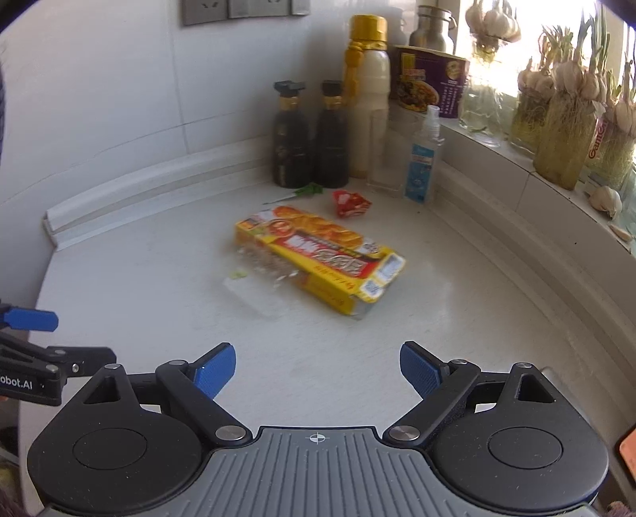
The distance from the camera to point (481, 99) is 31.5 cm.
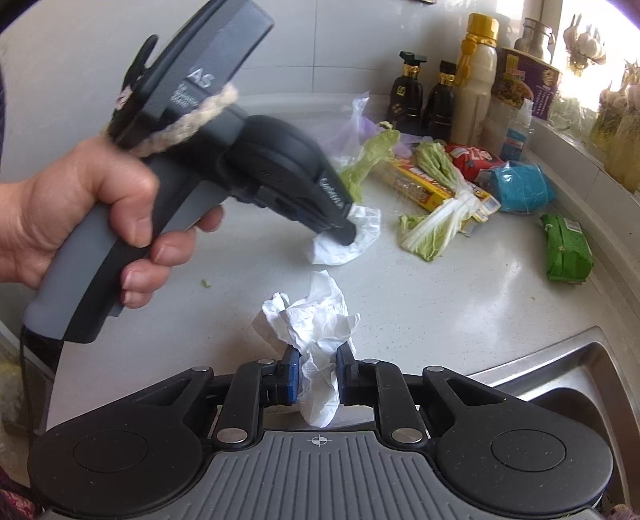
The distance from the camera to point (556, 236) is 26.3 cm.
